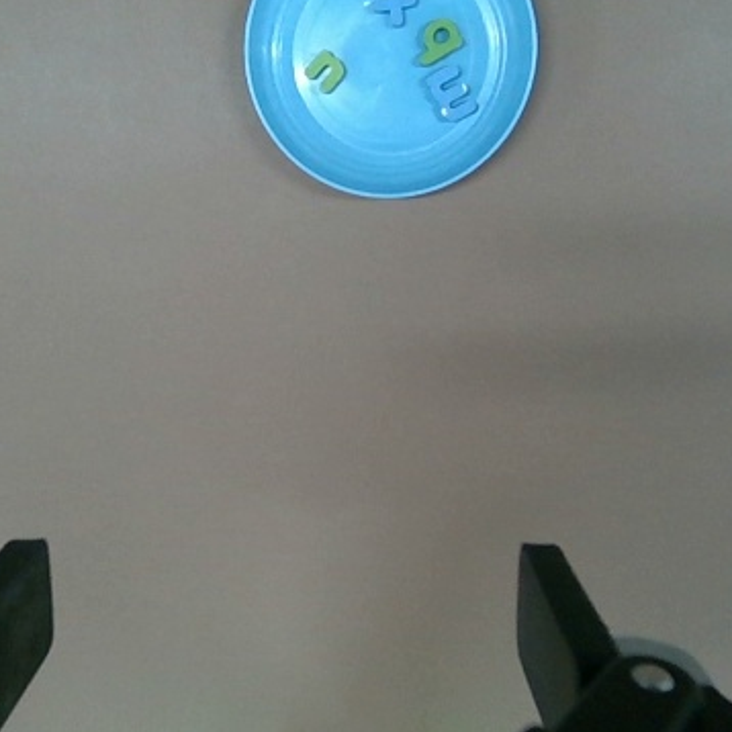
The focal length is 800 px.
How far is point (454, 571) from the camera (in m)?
0.632
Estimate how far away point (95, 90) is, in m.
0.581
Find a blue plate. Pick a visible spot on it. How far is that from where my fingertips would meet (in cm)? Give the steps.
Where the fingertips would meet: pixel (283, 588), depth ≈ 16.4 cm
Blue plate: pixel (393, 23), depth ≈ 55.3 cm
Ahead = object depth − fingertip depth = 55.3 − 16.4 = 38.9 cm
Right of the fingertips ≈ 5.2 cm
Down from the fingertips ≈ -24.8 cm
Total distance = √(ahead² + right² + down²) = √(38.9² + 5.2² + (-24.8)²) = 46.4 cm
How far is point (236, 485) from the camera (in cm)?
63.0
